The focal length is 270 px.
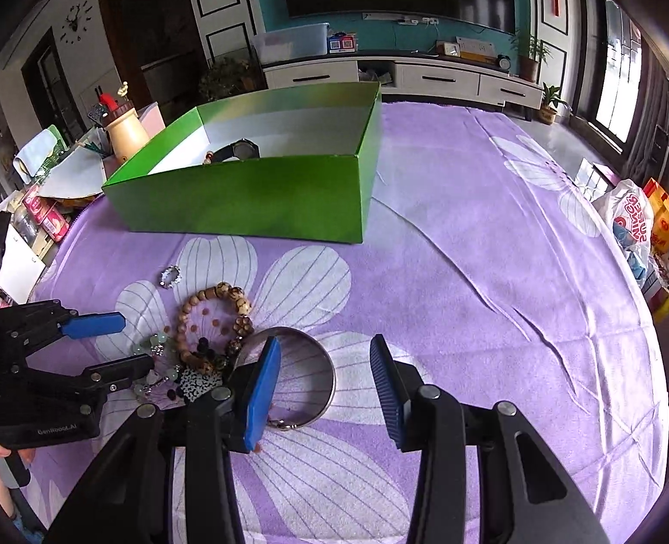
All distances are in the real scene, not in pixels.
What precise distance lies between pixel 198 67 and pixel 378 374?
390.3cm

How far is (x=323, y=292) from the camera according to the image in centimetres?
17.5

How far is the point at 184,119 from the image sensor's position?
292 millimetres

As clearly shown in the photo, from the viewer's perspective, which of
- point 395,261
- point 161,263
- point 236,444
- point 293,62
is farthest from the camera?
point 293,62

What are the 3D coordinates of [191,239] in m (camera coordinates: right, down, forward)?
(-0.134, -0.031, 0.224)

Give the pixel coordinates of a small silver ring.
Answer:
(170,277)

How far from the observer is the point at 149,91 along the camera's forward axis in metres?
1.67

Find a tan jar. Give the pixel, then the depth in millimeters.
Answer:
(126, 133), 275 millimeters

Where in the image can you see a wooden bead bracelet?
(188, 310)

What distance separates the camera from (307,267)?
19.0cm

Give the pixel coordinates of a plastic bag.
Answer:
[629, 219]

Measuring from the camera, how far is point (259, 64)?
1.30 metres

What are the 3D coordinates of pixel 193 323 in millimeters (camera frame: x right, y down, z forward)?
(-101, 37, 169)

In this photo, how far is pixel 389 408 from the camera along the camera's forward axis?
0.267 ft

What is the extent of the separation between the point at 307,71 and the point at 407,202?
165.0 cm

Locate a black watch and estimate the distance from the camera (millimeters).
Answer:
[240,150], 283 millimeters

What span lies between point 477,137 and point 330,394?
36.9cm

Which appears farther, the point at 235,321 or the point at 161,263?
the point at 161,263

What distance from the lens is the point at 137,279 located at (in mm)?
202

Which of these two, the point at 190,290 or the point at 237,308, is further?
the point at 190,290

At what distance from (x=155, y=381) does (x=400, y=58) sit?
1.86 m

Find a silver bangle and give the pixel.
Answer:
(331, 379)

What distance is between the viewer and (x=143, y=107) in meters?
1.68
